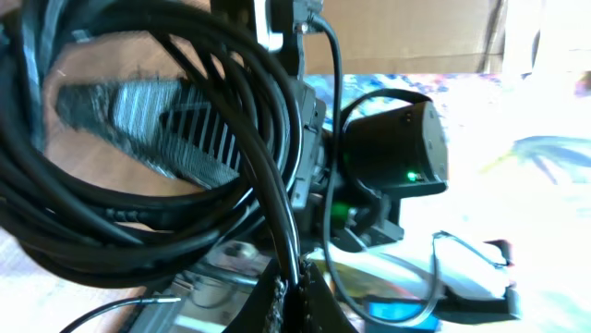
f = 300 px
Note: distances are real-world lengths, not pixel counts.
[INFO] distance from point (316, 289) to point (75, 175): 26.8 centimetres
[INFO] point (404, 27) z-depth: 73.6 centimetres
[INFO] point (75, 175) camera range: 25.4 centimetres
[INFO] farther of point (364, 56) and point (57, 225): Point (364, 56)
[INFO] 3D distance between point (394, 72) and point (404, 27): 11.6 centimetres
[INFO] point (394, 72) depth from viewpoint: 81.1 centimetres
